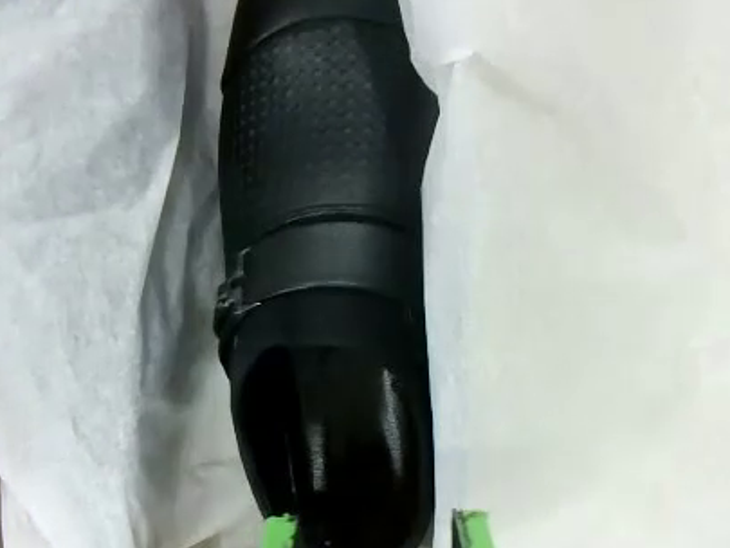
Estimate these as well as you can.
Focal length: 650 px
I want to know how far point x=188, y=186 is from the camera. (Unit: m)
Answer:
About 0.239 metres.
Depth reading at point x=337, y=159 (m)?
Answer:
About 0.167 metres.
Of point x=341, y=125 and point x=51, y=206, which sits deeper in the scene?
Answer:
Point x=51, y=206.
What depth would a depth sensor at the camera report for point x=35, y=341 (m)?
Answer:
About 0.202 metres.
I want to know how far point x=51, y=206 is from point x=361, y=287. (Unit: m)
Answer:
About 0.110 metres.
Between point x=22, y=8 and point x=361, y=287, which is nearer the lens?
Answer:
Point x=361, y=287.
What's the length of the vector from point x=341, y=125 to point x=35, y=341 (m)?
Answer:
About 0.127 metres.
